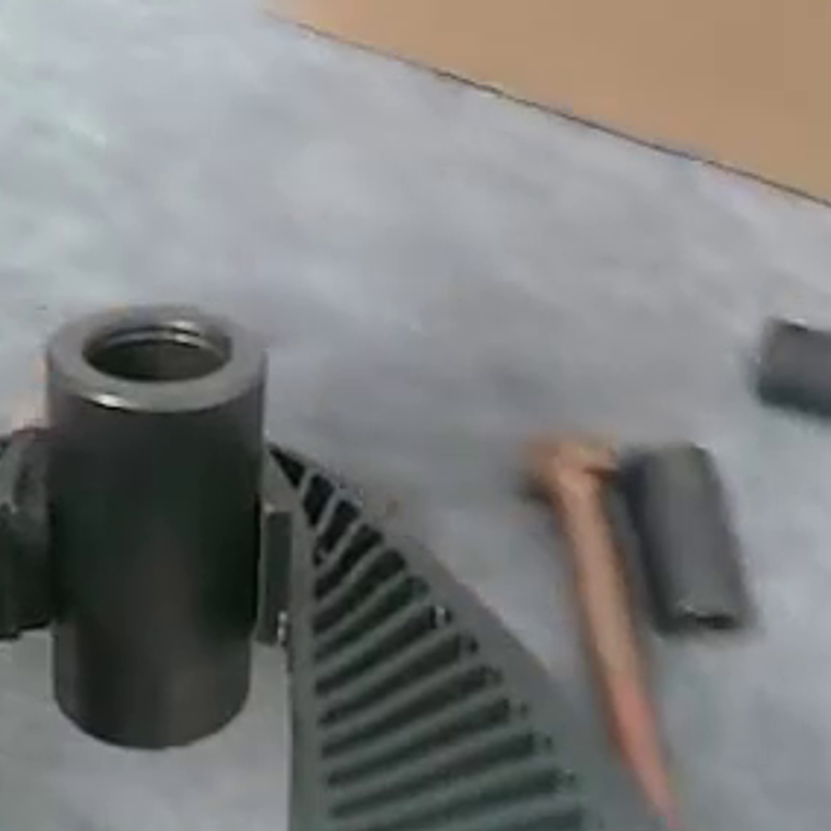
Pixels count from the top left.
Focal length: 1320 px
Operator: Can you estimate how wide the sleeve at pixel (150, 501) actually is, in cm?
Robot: 2.0 centimetres
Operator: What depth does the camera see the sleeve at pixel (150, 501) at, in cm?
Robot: 11.5 centimetres
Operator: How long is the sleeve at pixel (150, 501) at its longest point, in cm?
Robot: 4.2 centimetres
